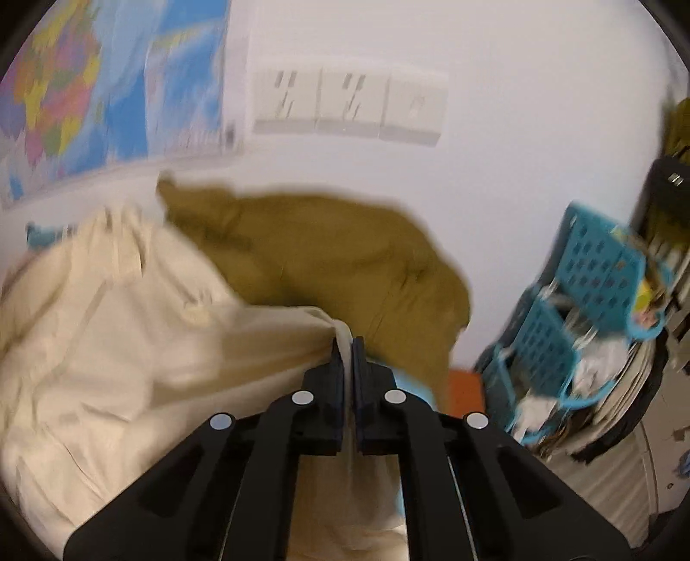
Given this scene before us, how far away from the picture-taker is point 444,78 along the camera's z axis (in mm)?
262

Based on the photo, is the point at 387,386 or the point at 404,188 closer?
the point at 387,386

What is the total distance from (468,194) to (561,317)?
33.6 cm

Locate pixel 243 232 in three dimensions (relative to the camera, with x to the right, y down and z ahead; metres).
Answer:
(-0.117, -0.062, 0.287)

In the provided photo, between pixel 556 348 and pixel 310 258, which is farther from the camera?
pixel 556 348

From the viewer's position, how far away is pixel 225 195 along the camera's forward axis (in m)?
0.30

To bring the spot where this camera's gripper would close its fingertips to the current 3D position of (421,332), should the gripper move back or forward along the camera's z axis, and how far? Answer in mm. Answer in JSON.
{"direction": "forward", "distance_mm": 115}

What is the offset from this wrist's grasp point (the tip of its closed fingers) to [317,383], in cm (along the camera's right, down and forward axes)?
(-1.0, -0.4, -4.4)

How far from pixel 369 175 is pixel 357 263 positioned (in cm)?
16.8

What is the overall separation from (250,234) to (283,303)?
9.6 centimetres

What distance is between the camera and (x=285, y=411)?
0.07 metres

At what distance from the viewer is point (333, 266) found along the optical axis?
25.3 centimetres

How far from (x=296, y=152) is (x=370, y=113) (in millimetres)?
115

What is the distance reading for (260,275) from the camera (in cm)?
25.1

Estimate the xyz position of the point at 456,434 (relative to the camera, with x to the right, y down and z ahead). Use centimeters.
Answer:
(3.2, 4.2, 6.2)

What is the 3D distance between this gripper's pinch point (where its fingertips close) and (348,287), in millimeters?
119

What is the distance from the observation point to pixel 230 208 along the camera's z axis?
0.30 meters

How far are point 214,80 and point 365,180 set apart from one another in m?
0.27

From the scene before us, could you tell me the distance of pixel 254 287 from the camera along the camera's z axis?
0.25 metres

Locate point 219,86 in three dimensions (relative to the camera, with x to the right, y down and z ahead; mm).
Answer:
(-169, -270, 252)

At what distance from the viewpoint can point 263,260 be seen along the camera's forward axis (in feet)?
0.84

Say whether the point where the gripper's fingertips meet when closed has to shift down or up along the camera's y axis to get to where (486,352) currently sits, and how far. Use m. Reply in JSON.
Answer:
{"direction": "down", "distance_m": 0.149}

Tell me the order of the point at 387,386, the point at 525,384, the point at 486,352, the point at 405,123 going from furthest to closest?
the point at 486,352, the point at 525,384, the point at 405,123, the point at 387,386

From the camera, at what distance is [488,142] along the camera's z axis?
31.9 centimetres

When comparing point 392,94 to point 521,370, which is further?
point 521,370

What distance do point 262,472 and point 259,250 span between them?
0.24 metres

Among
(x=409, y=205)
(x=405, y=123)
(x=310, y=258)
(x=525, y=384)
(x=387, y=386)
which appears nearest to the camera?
(x=387, y=386)
